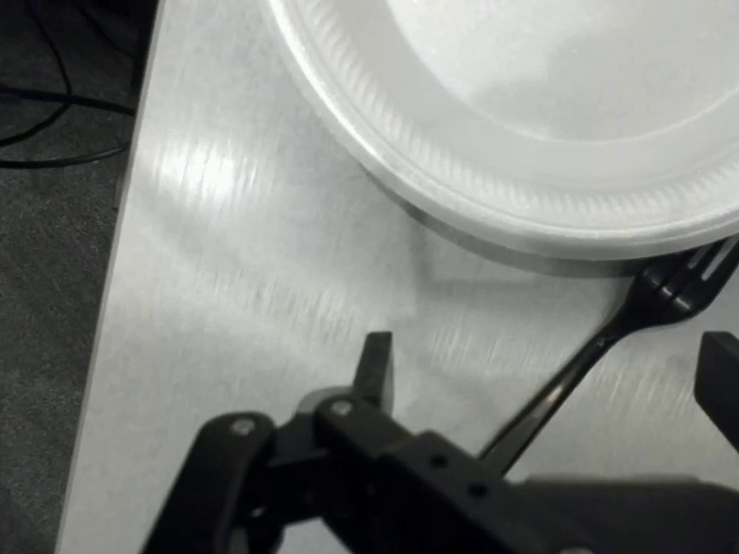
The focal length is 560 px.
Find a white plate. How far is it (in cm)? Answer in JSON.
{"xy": [596, 128], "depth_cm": 19.7}
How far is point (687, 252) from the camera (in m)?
0.21
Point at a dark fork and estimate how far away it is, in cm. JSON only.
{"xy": [675, 287], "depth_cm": 20.9}
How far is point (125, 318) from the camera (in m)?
0.21
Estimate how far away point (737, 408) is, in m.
0.14
